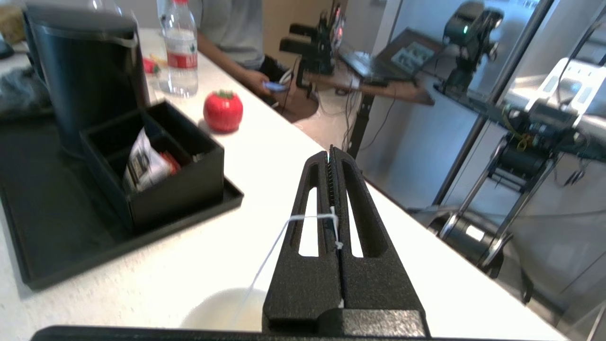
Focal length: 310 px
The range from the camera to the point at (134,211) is 33 centimeters.
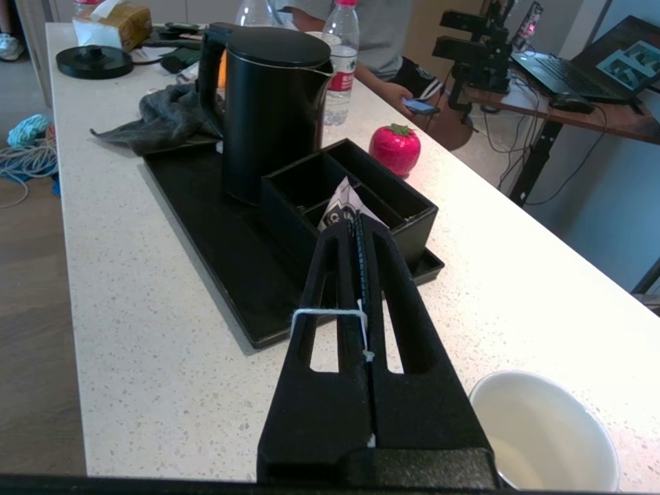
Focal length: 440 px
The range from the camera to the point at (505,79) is 119 centimeters.
